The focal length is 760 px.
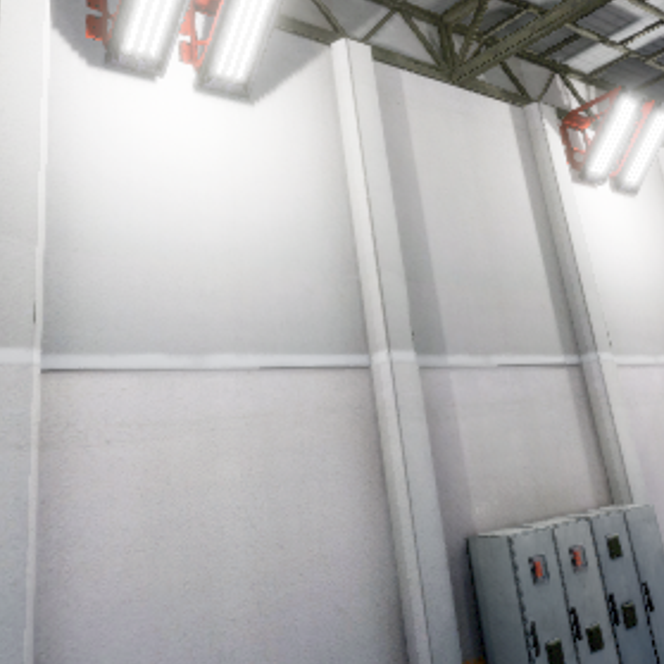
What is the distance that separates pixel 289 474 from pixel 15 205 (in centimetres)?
346

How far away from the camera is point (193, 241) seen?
24.1 ft

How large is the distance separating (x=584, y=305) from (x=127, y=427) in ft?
22.5

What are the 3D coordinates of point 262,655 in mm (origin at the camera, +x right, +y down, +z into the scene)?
(-570, 2586, 7043)

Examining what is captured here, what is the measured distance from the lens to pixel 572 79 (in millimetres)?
12818

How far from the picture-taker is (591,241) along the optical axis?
11.8m

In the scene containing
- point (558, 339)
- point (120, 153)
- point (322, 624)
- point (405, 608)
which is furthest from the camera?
point (558, 339)

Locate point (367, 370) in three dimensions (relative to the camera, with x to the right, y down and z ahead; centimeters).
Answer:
(38, 33, 839)

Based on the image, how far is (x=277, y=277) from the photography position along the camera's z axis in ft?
25.9

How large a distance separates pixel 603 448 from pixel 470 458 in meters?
2.59

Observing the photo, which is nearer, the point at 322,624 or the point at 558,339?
the point at 322,624

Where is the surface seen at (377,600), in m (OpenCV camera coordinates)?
(0.43, 2.43, 7.89)

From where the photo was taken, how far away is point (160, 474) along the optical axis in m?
6.74

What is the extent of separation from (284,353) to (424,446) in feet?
6.02

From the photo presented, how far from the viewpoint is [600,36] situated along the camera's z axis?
11733mm

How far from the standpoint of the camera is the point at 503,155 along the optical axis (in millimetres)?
10869

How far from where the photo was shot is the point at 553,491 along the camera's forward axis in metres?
9.87

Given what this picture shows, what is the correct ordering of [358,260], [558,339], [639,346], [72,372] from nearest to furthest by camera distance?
[72,372], [358,260], [558,339], [639,346]

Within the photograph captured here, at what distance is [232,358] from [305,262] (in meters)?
1.41

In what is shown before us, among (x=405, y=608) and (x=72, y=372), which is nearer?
(x=72, y=372)

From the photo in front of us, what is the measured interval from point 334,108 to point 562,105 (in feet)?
17.6

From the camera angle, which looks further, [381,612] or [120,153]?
[381,612]

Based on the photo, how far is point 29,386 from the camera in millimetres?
5952
